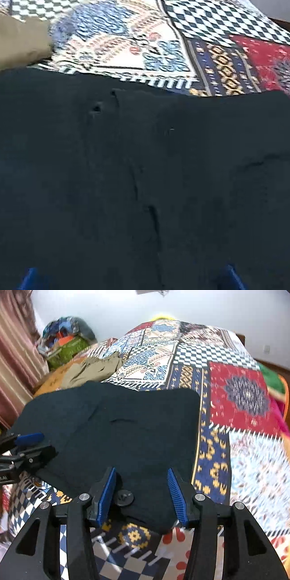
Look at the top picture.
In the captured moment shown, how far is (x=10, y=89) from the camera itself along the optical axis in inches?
8.19

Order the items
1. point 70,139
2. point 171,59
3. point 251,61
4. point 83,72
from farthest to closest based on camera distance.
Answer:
point 251,61 → point 171,59 → point 83,72 → point 70,139

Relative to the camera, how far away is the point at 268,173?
0.610 ft

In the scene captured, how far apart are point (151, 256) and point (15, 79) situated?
0.169 m

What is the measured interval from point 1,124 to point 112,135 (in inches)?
2.96

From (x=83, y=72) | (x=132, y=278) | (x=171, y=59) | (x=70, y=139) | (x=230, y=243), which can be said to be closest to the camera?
(x=132, y=278)

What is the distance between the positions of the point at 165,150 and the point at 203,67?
186 mm

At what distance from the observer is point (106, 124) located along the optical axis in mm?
192

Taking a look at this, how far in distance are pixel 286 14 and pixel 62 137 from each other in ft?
7.736

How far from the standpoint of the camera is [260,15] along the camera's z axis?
20.62 inches

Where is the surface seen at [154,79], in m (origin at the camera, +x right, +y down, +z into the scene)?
(0.010, -0.068, 0.308)

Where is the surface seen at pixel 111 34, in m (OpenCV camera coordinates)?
(-0.037, -0.128, 0.334)

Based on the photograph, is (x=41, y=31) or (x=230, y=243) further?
(x=41, y=31)

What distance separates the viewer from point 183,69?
328 mm

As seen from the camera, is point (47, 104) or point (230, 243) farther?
point (47, 104)

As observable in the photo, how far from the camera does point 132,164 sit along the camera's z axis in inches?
6.80

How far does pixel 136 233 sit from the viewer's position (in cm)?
14.0

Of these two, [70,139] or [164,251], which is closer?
[164,251]

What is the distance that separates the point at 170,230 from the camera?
0.144 m

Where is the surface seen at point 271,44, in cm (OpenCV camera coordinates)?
(20.6, -17.1, 44.6)

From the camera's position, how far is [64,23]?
36.1cm

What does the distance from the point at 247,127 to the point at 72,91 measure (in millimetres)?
131

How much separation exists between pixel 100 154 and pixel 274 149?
122 mm
